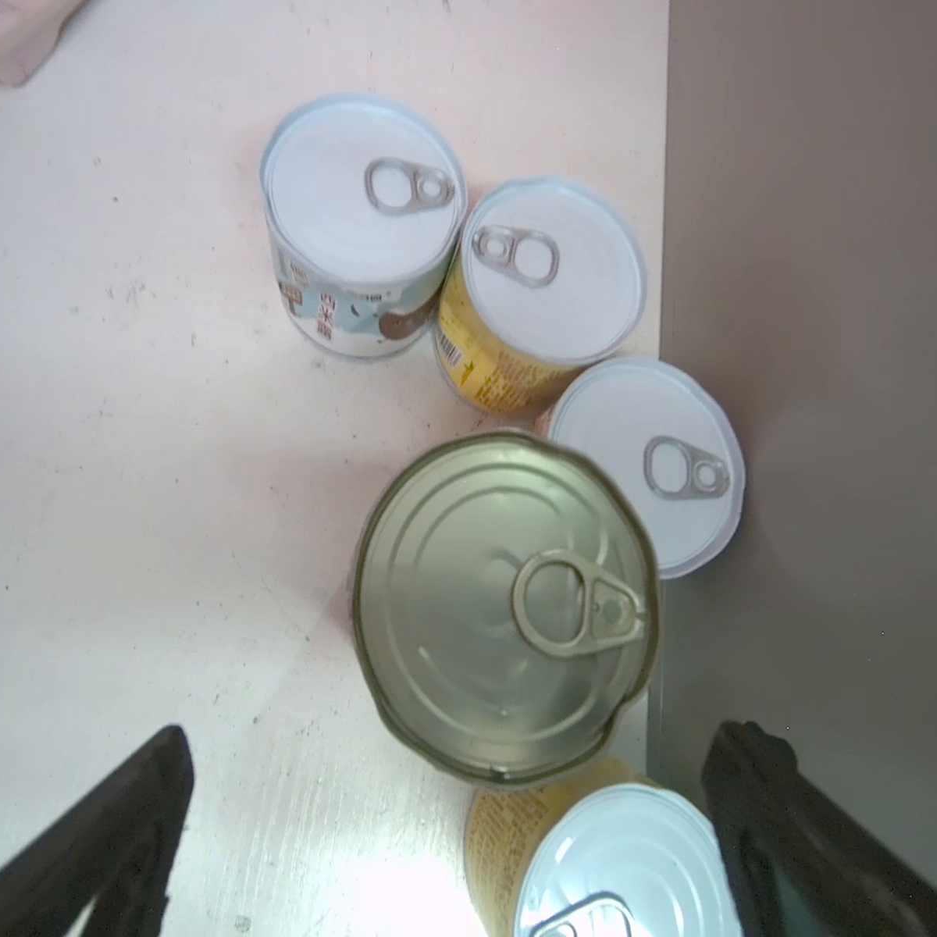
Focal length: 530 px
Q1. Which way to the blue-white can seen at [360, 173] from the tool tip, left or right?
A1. left

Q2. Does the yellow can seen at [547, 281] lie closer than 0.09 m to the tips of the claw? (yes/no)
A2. no

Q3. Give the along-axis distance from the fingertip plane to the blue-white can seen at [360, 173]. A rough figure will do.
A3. 0.15 m

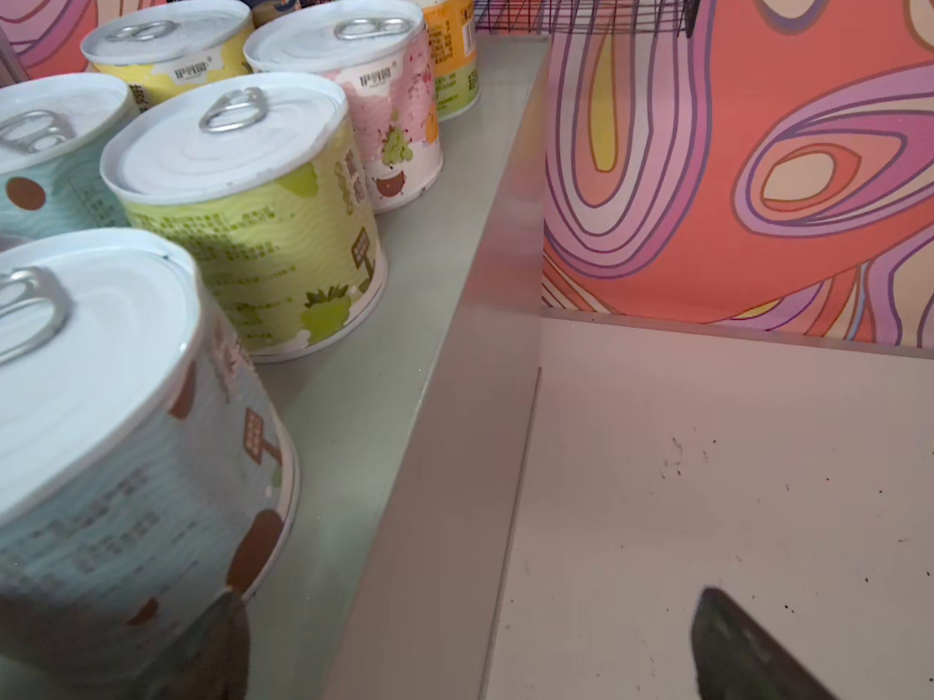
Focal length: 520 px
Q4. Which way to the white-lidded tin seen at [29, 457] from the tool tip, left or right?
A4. left

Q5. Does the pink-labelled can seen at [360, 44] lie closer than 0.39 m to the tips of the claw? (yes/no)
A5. yes

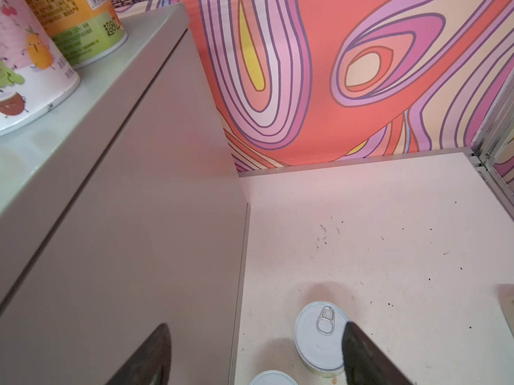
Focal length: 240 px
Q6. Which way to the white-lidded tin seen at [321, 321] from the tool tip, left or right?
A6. right

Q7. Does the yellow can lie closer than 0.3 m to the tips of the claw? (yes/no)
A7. yes

